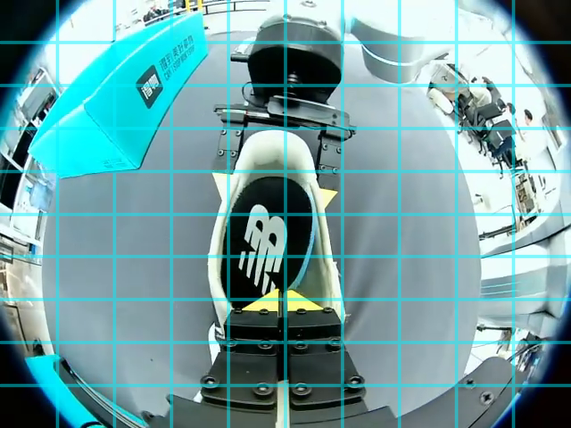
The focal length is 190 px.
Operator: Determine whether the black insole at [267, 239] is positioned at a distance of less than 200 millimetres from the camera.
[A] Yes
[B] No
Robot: A
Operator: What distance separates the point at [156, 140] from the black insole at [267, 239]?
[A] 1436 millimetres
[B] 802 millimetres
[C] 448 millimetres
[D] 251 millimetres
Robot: D
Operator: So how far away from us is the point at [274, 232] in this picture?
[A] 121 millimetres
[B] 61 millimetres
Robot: A
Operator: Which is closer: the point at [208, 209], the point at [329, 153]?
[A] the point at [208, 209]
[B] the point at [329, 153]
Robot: B
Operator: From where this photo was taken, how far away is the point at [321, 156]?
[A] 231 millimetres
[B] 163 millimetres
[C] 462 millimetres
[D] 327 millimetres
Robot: B
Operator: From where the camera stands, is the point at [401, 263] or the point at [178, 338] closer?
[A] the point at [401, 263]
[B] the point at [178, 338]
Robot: B
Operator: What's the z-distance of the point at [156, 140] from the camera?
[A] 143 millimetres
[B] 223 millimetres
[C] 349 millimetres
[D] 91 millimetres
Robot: B
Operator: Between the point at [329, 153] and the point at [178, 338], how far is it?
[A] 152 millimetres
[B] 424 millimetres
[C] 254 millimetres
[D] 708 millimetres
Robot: C
